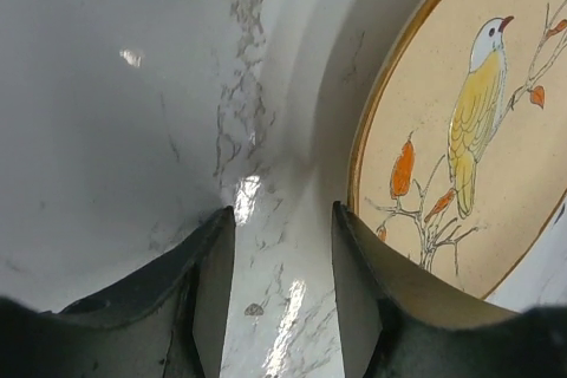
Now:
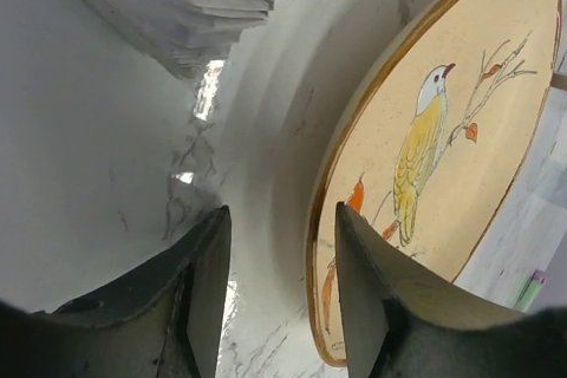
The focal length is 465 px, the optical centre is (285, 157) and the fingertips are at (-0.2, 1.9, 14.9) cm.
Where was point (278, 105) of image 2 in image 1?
[324, 45]
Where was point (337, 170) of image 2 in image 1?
[376, 125]
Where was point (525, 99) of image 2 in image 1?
out of view
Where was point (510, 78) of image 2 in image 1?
out of view
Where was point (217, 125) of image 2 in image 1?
[264, 61]
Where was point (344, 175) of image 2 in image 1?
[390, 132]
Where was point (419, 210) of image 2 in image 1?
[479, 179]
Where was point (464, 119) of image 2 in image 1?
[528, 81]
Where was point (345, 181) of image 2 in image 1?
[392, 139]
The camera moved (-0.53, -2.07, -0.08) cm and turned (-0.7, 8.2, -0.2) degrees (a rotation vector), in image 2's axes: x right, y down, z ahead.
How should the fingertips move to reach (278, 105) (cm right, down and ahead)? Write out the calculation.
In image 1: (324, 45)
Lens distortion: small
Corrected for the turn = (324, 45) rotated by (0.7, -8.2, 0.2) degrees = (258, 39)
Disparity in y = 39 − 105 = -66 px
Pixels from centre = 39 − 157 = -118 px
Depth = (focal length × move down − pixels from centre × move ahead) / disparity = (465 × (-2.07) − (-118) × (-0.08)) / (-66) = (-962.55 − 9.44) / (-66) = -971.99 / (-66) = 14.7 cm
Right of the camera = (x − centre x) × depth / focal length = (278 − 285) × 14.7 / 465 = -0.2 cm
Down from the camera = (y − centre y) × depth / focal length = (105 − 157) × 14.7 / 465 = -1.6 cm
Offset = (right, down, depth) − fingertips = (-0.2, -1.6, 14.7) − (-0.2, 1.9, 14.9) = (0.0, -3.5, -0.2) cm
Would the fingertips close on that exact spot? no
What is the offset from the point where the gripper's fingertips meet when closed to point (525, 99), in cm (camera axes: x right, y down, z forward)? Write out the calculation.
In image 1: out of view, so can't triangulate
Estimated depth ≈ 25.2 cm
Right of the camera = (x − centre x) × depth / focal length = (525 − 285) × 25.2 / 465 = 13.0 cm
Down from the camera = (y − centre y) × depth / focal length = (99 − 157) × 25.2 / 465 = -3.1 cm
Offset = (right, down, depth) − fingertips = (13.0, -3.1, 25.2) − (-0.2, 1.9, 14.9) = (13.2, -5.0, 10.3) cm
Would the fingertips close on that exact spot? no
